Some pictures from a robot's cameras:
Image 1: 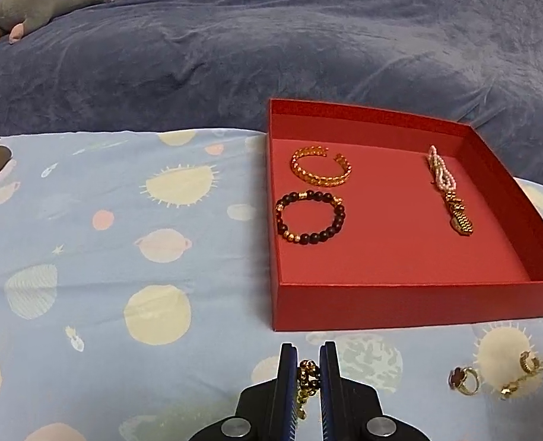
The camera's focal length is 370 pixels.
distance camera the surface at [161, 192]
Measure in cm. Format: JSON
{"estimate_cm": 31.5}
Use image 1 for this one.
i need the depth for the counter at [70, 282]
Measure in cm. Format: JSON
{"estimate_cm": 23.5}
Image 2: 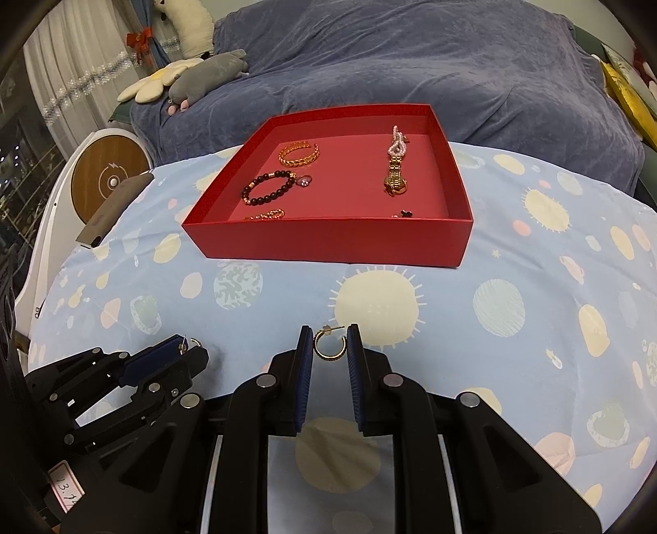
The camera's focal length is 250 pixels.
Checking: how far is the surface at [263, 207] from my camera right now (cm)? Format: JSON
{"estimate_cm": 27.1}
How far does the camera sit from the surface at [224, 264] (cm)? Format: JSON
{"estimate_cm": 22.8}
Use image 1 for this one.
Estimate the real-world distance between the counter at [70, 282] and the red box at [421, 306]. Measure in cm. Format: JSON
{"estimate_cm": 24.1}
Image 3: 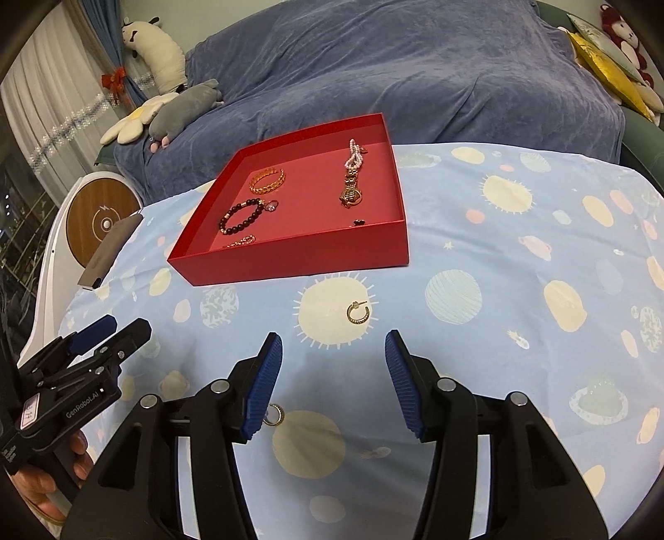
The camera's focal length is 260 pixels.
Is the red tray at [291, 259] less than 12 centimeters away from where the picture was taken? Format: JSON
{"estimate": false}
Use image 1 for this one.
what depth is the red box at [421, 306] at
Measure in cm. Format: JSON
{"estimate_cm": 21.4}
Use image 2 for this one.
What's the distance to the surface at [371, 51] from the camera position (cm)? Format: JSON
{"estimate_cm": 73.2}
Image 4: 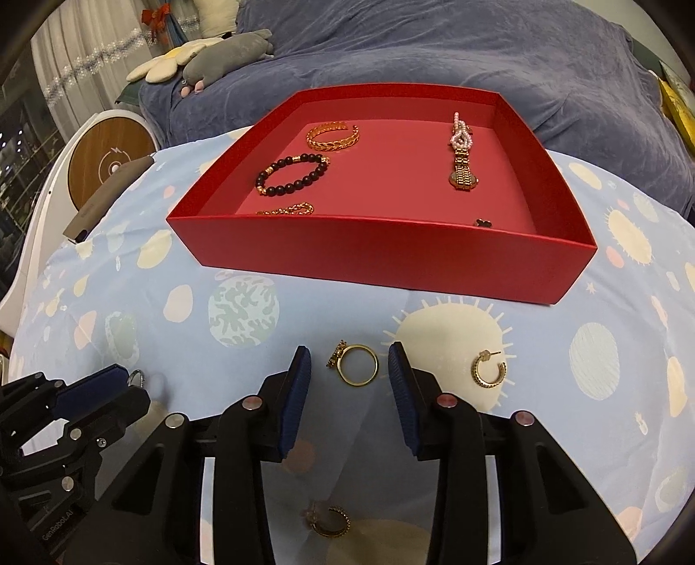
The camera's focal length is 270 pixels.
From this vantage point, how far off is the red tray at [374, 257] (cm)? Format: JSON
{"estimate_cm": 12.5}
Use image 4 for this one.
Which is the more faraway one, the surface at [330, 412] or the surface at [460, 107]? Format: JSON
{"estimate": "surface at [460, 107]"}
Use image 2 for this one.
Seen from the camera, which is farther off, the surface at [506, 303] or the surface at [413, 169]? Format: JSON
{"estimate": "surface at [413, 169]"}
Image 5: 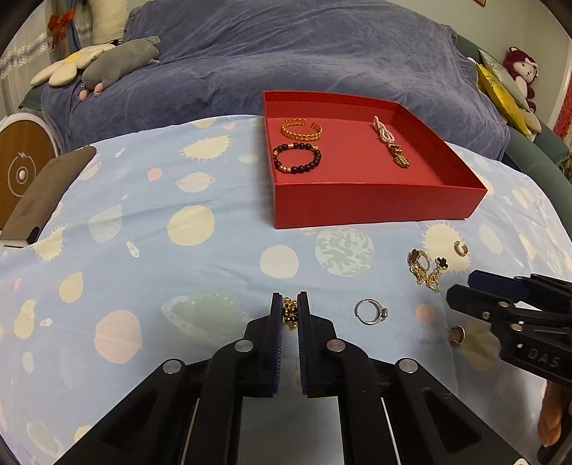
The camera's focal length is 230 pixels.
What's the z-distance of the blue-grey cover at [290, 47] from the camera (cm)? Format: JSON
{"estimate_cm": 80.8}
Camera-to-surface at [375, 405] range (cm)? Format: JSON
{"estimate_cm": 4.4}
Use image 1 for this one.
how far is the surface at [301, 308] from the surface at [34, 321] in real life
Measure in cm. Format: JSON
{"estimate_cm": 18.4}
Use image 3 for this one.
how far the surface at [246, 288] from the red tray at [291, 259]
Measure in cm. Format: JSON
{"estimate_cm": 6.3}
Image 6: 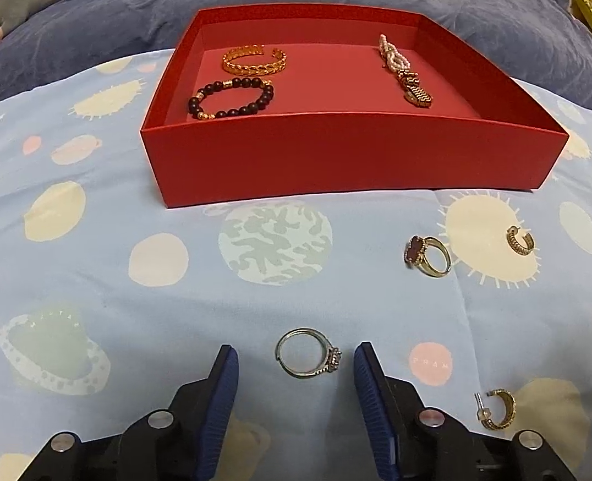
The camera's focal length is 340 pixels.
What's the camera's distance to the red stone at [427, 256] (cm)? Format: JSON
{"estimate_cm": 15.6}
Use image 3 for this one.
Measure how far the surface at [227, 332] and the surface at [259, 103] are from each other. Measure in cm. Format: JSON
{"estimate_cm": 92.9}
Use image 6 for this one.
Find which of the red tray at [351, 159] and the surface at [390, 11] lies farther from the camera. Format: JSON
{"estimate": "surface at [390, 11]"}
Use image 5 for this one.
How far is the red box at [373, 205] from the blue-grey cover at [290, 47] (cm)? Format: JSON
{"estimate_cm": 102.2}
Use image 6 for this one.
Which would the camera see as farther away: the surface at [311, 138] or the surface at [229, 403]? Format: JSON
{"estimate": "surface at [311, 138]"}
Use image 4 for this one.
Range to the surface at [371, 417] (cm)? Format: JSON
{"estimate_cm": 10.9}
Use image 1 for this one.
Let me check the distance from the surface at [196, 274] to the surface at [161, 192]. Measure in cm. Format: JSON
{"estimate_cm": 9.9}
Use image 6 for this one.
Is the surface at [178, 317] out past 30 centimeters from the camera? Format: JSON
{"estimate": false}
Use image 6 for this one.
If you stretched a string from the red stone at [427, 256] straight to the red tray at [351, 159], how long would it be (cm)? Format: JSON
{"estimate_cm": 5.9}
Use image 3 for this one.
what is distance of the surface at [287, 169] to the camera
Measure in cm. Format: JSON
{"estimate_cm": 37.0}
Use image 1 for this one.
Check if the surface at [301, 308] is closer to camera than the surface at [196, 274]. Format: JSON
{"estimate": true}
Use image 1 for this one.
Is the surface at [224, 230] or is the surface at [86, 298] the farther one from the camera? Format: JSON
{"estimate": "surface at [224, 230]"}
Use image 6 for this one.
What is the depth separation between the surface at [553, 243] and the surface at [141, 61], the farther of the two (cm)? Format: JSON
{"estimate_cm": 12.6}
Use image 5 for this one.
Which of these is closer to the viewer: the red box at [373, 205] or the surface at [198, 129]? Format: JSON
{"estimate": "red box at [373, 205]"}
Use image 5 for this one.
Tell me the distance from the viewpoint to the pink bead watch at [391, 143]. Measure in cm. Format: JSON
{"estimate_cm": 30.6}
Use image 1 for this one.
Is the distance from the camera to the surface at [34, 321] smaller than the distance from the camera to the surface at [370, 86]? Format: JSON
{"estimate": true}
